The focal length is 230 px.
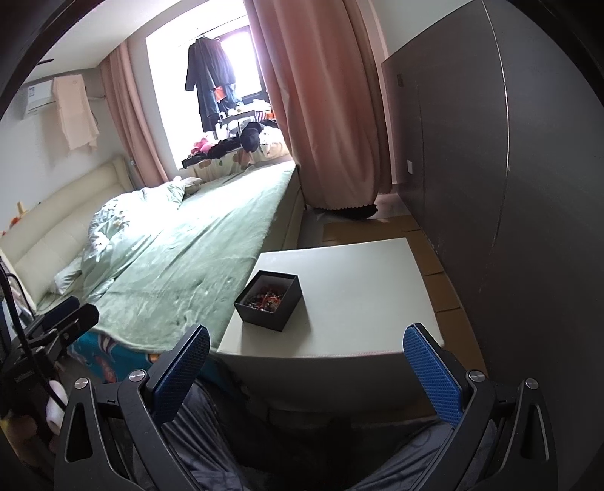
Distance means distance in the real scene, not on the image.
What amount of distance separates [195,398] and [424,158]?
1455 millimetres

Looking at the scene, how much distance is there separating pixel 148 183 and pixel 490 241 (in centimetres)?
275.9

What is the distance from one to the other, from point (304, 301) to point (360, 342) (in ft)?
0.55

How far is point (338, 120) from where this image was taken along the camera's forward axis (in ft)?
4.56

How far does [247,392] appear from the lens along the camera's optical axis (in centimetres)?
51.8

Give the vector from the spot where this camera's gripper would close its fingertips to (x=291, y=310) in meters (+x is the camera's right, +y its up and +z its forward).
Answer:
(-0.031, -0.071, 0.359)

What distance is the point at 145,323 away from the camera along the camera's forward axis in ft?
1.80

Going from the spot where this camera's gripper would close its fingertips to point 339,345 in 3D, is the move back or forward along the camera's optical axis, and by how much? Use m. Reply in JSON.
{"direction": "forward", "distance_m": 0.267}

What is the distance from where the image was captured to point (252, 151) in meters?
1.78

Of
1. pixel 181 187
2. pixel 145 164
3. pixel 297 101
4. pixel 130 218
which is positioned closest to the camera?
pixel 130 218

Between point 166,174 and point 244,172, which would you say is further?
point 166,174

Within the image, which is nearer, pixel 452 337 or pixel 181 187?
pixel 452 337

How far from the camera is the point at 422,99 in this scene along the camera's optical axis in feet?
2.87

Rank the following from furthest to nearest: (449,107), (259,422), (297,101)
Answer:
(297,101)
(449,107)
(259,422)

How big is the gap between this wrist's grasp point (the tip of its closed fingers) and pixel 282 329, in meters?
0.35

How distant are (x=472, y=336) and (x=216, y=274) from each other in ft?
3.24

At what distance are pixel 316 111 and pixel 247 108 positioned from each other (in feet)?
2.62

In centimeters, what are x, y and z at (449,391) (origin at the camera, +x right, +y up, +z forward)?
(5.2, -4.7, 6.2)

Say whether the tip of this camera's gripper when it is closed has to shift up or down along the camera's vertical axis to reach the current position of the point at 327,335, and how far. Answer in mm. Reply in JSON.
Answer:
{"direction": "down", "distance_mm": 106}

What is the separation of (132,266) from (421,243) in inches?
62.91

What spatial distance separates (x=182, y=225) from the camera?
1.16 m

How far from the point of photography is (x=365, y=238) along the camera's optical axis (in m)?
1.47

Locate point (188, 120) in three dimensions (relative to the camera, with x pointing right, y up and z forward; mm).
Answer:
(-1277, 1519, 1963)

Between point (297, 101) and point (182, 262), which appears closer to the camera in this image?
point (182, 262)

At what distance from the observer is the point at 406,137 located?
1.32 m

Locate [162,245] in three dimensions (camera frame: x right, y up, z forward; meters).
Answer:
(-0.718, 0.074, 1.014)

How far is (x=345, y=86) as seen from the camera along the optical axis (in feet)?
4.15
